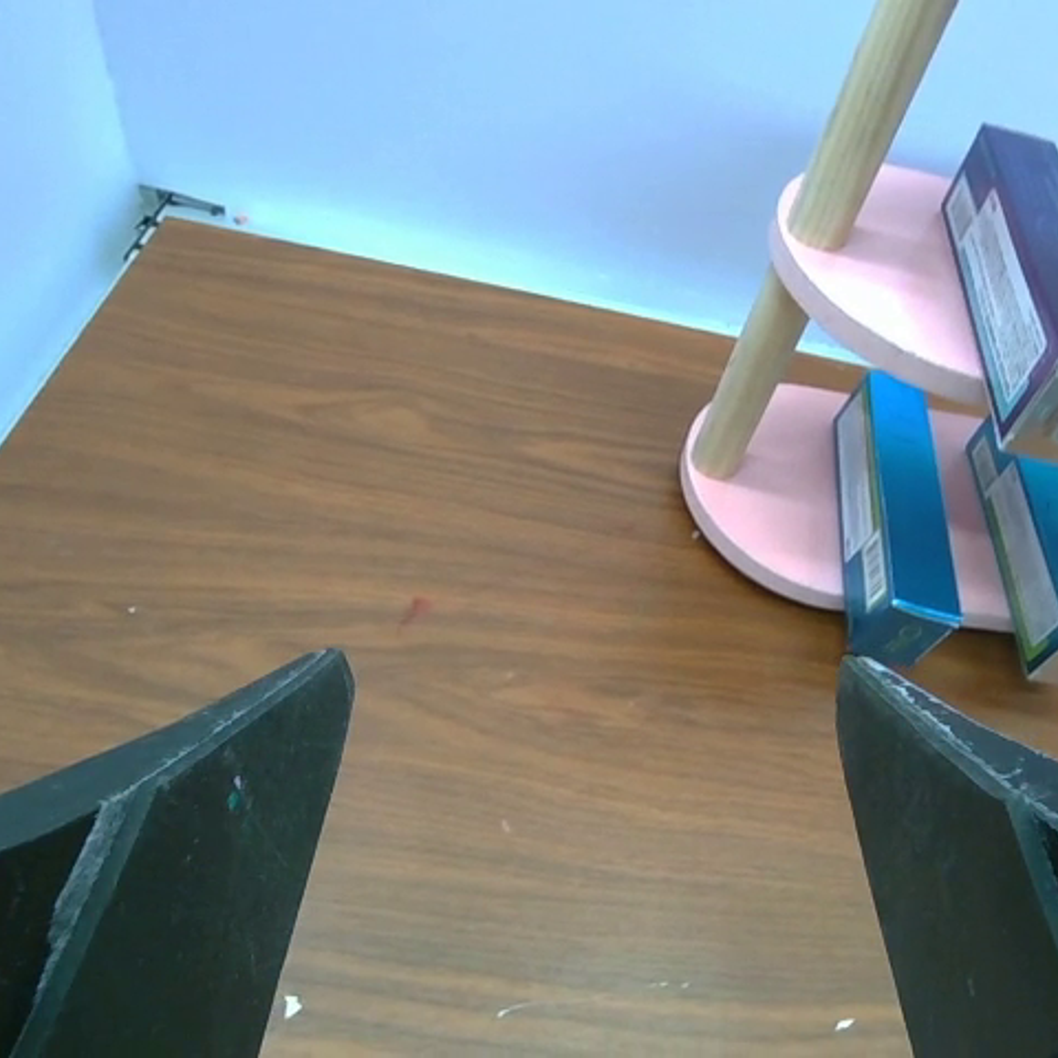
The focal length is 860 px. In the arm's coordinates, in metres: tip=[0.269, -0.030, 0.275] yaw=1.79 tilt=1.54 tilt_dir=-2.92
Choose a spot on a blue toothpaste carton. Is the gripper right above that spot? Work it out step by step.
Blue toothpaste carton: at (900, 574)
Spot straight below the gripper: (476, 1009)
Error right in the image ≈ 0.190 m
Error up in the image ≈ 0.194 m
Image right, in the arm's axes = (cos(yaw), sin(yaw)) = (cos(1.79), sin(1.79)) = (-0.217, 0.976)
Image up, in the arm's axes = (-sin(yaw), cos(yaw)) = (-0.976, -0.217)
Move = error right × image right + error up × image up = 0.190 × (-0.217, 0.976) + 0.194 × (-0.976, -0.217) = (-0.231, 0.143) m
New position = tip + move = (0.269, -0.030) + (-0.231, 0.143) = (0.038, 0.113) m
Distance to move = √((-0.231)² + 0.143²) = 0.272 m
Lined up (within 0.02 m)? 0.272 ≥ 0.02, so no
